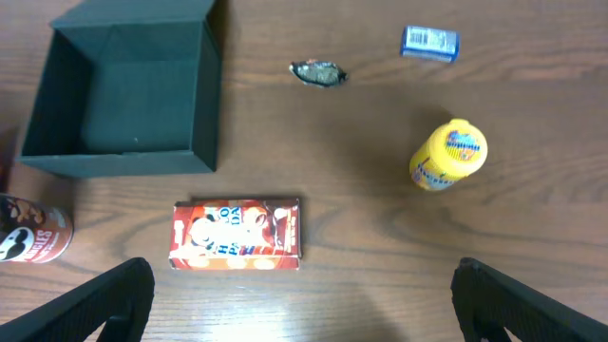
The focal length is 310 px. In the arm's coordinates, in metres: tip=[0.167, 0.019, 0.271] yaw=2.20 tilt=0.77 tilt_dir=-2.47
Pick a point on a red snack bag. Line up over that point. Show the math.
Red snack bag: at (233, 234)
Where the gripper would land: (310, 280)
Error right in the image ≈ -0.083 m
Error up in the image ≈ 0.047 m
Image right, in the arm's axes = (cos(yaw), sin(yaw)) = (cos(2.20), sin(2.20)) = (-0.589, 0.808)
Image up, in the arm's axes = (-sin(yaw), cos(yaw)) = (-0.808, -0.589)
Move = error right × image right + error up × image up = -0.083 × (-0.589, 0.808) + 0.047 × (-0.808, -0.589) = (0.011, -0.095) m
Goal = tip + move = (0.167, 0.019) + (0.011, -0.095) = (0.178, -0.076) m
Distance to move = √(0.011² + (-0.095)²) = 0.096 m
Lined up already (within 0.02 m)? 0.096 ≥ 0.02, so no
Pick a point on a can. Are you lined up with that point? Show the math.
Can: at (450, 156)
Where the gripper would land: (310, 280)
Error right in the image ≈ 0.141 m
Error up in the image ≈ 0.117 m
Image right, in the arm's axes = (cos(yaw), sin(yaw)) = (cos(2.20), sin(2.20)) = (-0.589, 0.808)
Image up, in the arm's axes = (-sin(yaw), cos(yaw)) = (-0.808, -0.589)
Move = error right × image right + error up × image up = 0.141 × (-0.589, 0.808) + 0.117 × (-0.808, -0.589) = (-0.178, 0.045) m
Goal = tip + move = (0.167, 0.019) + (-0.178, 0.045) = (-0.011, 0.064) m
Distance to move = √((-0.178)² + 0.045²) = 0.184 m
Lined up (within 0.02 m)? 0.184 ≥ 0.02, so no
